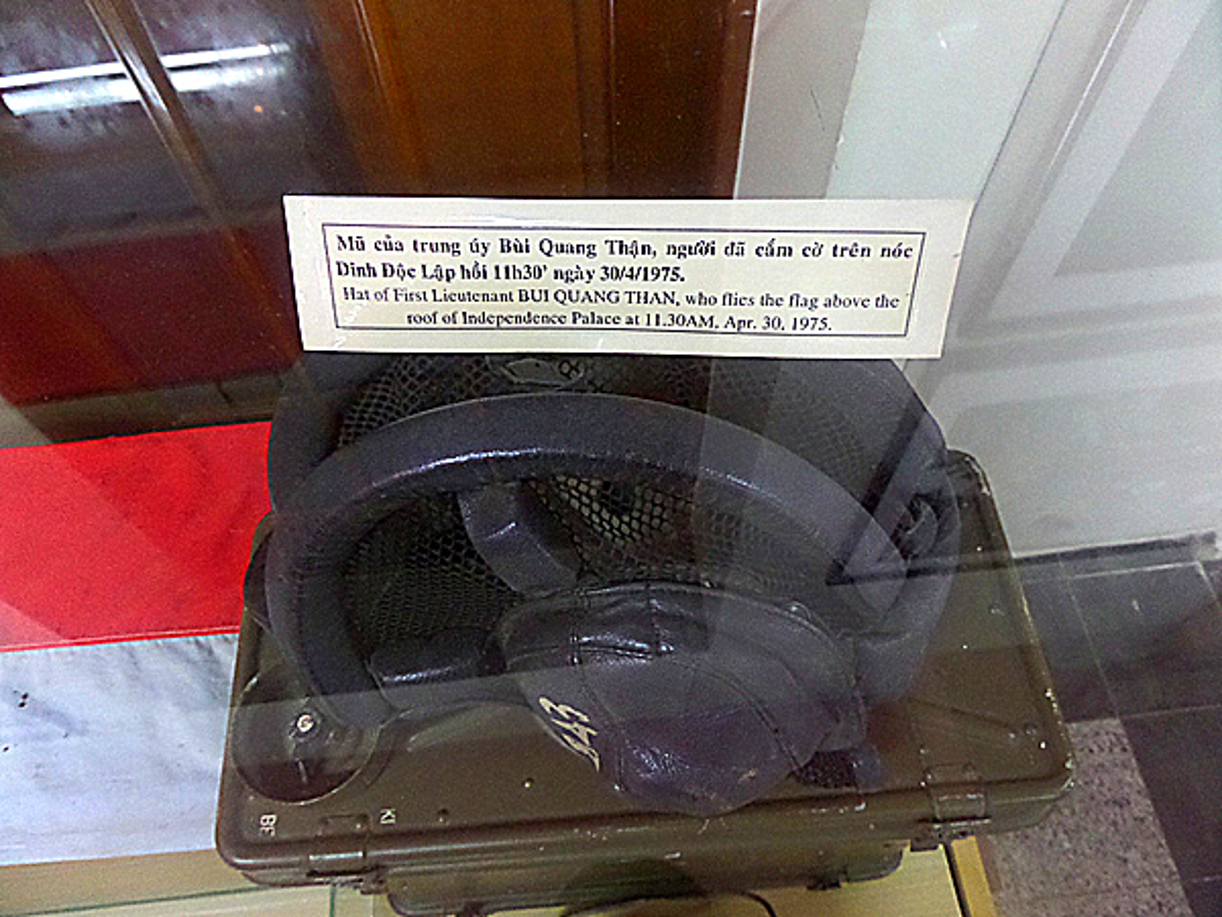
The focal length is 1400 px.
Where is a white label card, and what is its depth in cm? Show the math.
Pixel: (622, 278)
Edge pixels: (298, 272), (952, 278)
Span in the image = √((952 - 298)² + (278 - 272)²) = 654 px
Physical span ≈ 19.7 cm
Distance = focal length × physical span / span in the image = 1400 × 19.7 / 654 = 42.2 cm
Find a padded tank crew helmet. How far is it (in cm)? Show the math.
Pixel: (609, 551)
Edge pixels: (273, 526), (946, 581)
Span in the image = √((946 - 273)² + (581 - 526)²) = 675 px
Physical span ≈ 23.6 cm
Distance = focal length × physical span / span in the image = 1400 × 23.6 / 675 = 48.9 cm
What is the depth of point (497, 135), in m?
0.504
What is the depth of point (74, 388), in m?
0.567
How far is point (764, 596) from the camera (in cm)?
48.6
